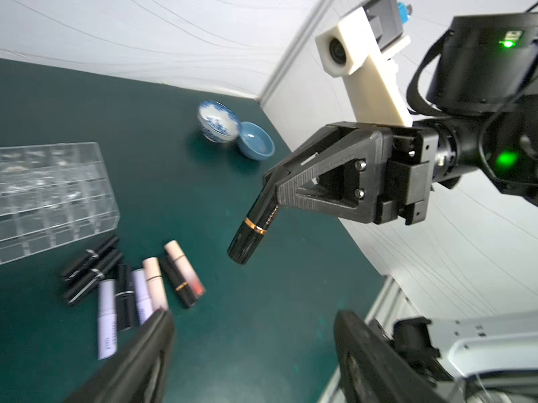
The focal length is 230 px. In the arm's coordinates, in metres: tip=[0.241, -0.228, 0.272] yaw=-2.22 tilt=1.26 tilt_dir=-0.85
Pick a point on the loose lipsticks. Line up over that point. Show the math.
Loose lipsticks: at (154, 282)
Spot straight below the gripper: (133, 380)
Gap right in the image ≈ -0.010 m (measured parallel to the ground, though from here the point appears right of the landing spot)
Gap up in the image ≈ 0.101 m
Image right, in the arm's axes = (cos(yaw), sin(yaw)) = (cos(-2.22), sin(-2.22)) = (-0.605, -0.797)
Image up, in the arm's axes = (-sin(yaw), cos(yaw)) = (0.797, -0.605)
Move = gap right · image right + gap up · image up = -0.010 · (-0.605, -0.797) + 0.101 · (0.797, -0.605) = (0.087, -0.053) m
Target = tip + move = (0.241, -0.228) + (0.087, -0.053) = (0.328, -0.281) m
Distance to move = √(0.087² + (-0.053)²) = 0.102 m
Lined up to begin with (within 0.02 m)? 0.102 ≥ 0.02, so no
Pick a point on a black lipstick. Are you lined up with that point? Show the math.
Black lipstick: at (248, 232)
Spot straight below the gripper: (133, 380)
Gap right in the image ≈ 0.014 m
Gap up in the image ≈ 0.064 m
Image right, in the arm's axes = (cos(yaw), sin(yaw)) = (cos(-2.22), sin(-2.22)) = (-0.605, -0.797)
Image up, in the arm's axes = (-sin(yaw), cos(yaw)) = (0.797, -0.605)
Move = gap right · image right + gap up · image up = 0.014 · (-0.605, -0.797) + 0.064 · (0.797, -0.605) = (0.043, -0.050) m
Target = tip + move = (0.241, -0.228) + (0.043, -0.050) = (0.284, -0.278) m
Distance to move = √(0.043² + (-0.050)²) = 0.066 m
Lined up (within 0.02 m)? 0.066 ≥ 0.02, so no
